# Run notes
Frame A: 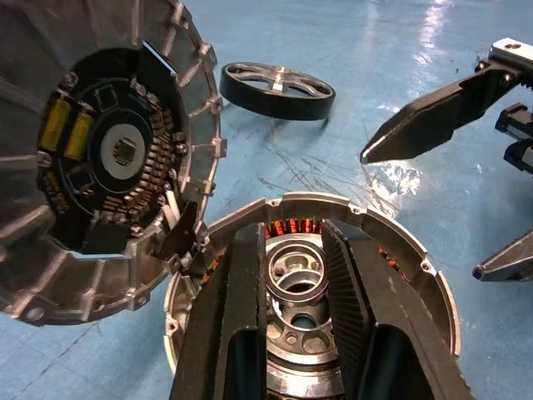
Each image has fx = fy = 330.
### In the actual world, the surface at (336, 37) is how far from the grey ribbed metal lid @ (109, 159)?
0.32 meters.

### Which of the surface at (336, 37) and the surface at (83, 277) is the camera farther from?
The surface at (336, 37).

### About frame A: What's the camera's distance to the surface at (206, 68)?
0.11 meters.

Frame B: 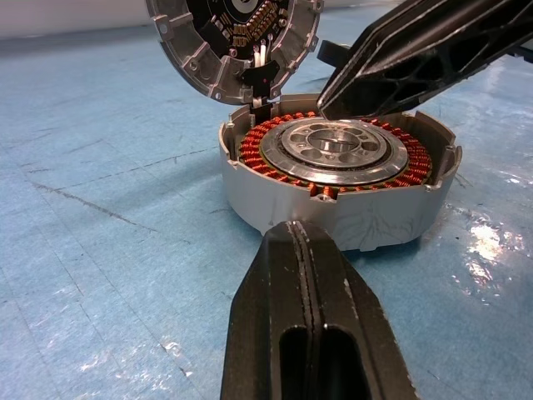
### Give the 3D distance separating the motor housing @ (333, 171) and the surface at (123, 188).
0.10 meters.

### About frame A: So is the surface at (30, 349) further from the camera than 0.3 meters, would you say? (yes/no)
No.

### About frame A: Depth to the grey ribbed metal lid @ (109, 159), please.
0.09 meters.

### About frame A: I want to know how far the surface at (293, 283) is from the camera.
0.12 meters.

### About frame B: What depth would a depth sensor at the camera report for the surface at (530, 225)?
0.14 meters.

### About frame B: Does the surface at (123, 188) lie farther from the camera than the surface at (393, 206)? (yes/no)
Yes.

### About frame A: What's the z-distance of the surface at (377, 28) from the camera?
0.36 meters.

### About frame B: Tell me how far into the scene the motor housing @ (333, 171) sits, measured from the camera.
0.12 meters.

